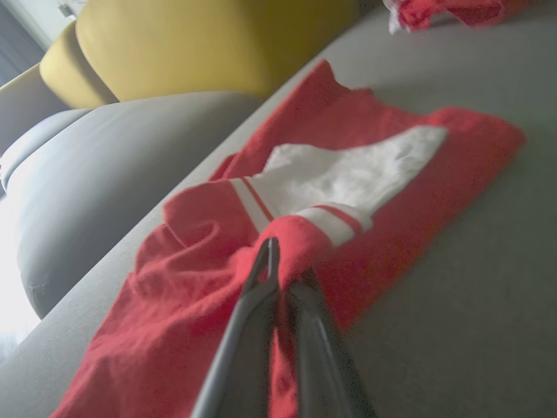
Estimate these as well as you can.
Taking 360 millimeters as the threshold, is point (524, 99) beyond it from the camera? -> No.
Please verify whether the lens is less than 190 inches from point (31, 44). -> Yes.
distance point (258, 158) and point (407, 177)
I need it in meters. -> About 0.13 meters apart.
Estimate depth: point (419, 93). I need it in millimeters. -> 237 millimeters or so.
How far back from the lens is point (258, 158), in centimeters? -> Maybe 25 centimeters.
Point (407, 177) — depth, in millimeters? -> 157 millimeters, roughly.
